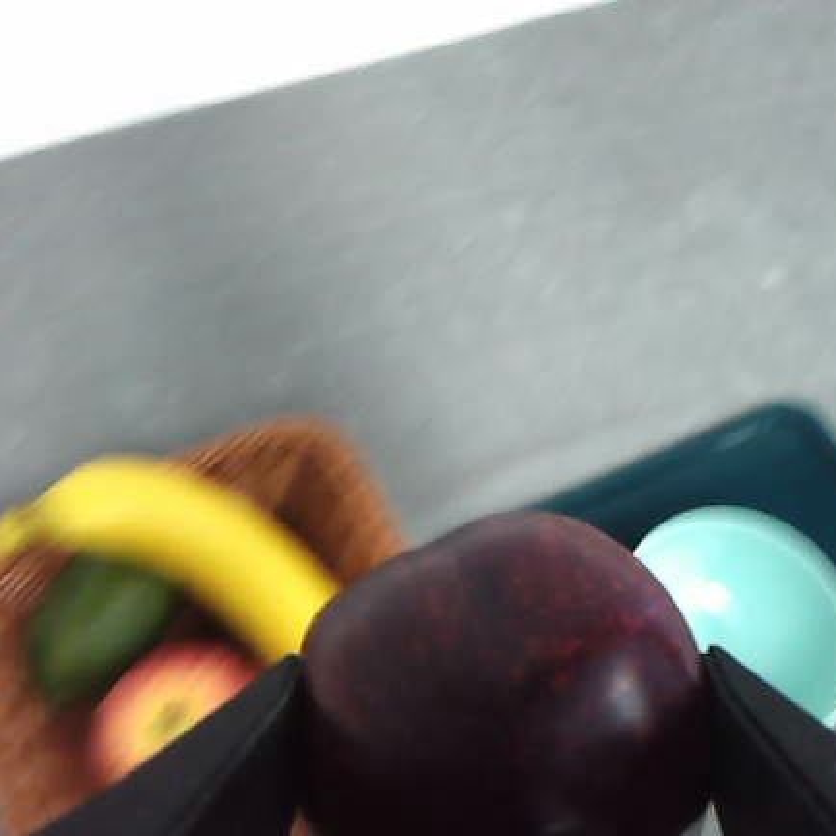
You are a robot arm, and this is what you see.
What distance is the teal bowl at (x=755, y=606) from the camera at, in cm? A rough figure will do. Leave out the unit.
48
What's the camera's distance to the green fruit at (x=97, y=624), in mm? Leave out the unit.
387
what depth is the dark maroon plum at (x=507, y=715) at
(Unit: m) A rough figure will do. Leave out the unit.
0.09
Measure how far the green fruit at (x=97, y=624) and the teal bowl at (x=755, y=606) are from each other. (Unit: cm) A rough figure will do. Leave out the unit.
33
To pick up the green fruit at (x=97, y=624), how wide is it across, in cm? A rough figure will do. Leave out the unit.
7
